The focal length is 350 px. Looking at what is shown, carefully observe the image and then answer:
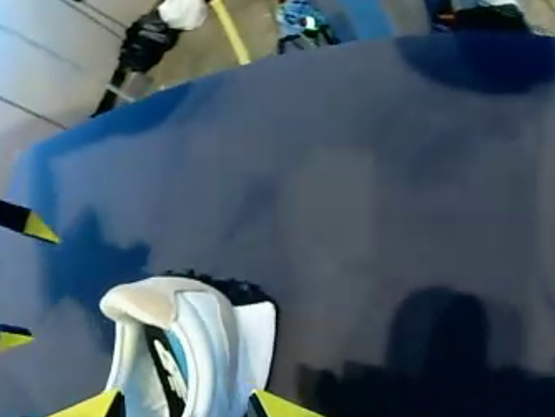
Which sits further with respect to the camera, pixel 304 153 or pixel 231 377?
pixel 304 153

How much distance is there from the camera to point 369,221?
25.9 centimetres

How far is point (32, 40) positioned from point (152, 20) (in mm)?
779

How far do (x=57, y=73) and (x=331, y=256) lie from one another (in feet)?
7.344

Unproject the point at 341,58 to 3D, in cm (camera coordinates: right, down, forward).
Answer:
(7.0, -14.8, 32.6)

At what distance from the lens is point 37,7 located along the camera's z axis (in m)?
1.582

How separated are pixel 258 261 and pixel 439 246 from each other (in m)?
0.148

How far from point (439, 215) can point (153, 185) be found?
0.313m

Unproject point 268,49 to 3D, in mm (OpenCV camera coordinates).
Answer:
(-6, -777, 1599)

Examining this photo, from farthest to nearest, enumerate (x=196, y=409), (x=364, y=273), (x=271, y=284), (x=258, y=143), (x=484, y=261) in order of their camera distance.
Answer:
(x=258, y=143) > (x=271, y=284) > (x=364, y=273) > (x=484, y=261) > (x=196, y=409)

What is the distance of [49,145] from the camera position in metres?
0.657

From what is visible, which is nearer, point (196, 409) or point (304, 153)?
point (196, 409)

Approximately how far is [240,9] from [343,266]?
6.688ft

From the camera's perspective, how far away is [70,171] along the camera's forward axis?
542 millimetres

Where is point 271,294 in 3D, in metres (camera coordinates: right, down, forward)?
(-0.004, 0.068, 0.276)

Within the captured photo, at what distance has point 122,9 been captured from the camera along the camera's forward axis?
206.9cm

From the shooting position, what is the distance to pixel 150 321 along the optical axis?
0.611ft

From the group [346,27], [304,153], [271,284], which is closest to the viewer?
[271,284]

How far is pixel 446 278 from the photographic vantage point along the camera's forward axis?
8.58 inches

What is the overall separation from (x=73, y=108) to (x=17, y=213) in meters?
2.127

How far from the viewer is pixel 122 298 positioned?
0.621 ft

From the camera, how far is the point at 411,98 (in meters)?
0.275

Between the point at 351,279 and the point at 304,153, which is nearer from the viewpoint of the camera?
the point at 351,279
